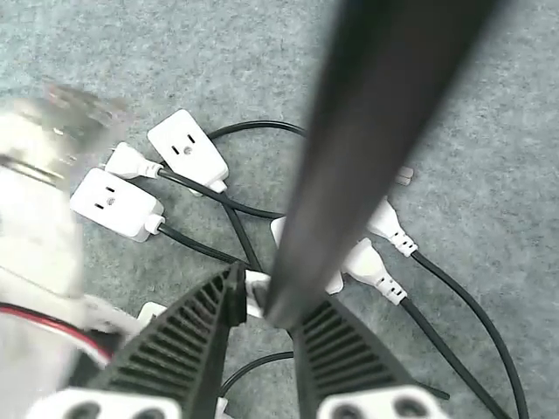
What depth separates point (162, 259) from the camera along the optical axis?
245 mm

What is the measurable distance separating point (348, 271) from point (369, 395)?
0.153 metres

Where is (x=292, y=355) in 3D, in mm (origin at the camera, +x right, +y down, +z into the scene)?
(2, 81, 220)

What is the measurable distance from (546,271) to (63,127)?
0.254 metres

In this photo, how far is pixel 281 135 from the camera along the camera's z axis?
27.3 cm

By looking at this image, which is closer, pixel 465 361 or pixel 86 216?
pixel 465 361

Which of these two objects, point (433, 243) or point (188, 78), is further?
point (188, 78)

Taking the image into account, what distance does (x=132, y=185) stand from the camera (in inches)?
9.52

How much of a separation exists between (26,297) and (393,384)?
11.8cm

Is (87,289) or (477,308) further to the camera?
(87,289)

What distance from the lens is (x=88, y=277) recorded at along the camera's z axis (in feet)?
0.796

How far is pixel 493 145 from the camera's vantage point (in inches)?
10.33

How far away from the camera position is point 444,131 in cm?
26.8

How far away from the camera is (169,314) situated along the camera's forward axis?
99 millimetres

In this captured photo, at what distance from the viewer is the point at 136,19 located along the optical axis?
0.317m

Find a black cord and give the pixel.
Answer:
(271, 125)

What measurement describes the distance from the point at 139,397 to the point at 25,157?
0.087m

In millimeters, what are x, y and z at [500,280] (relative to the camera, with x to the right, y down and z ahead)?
(124, 41, 231)
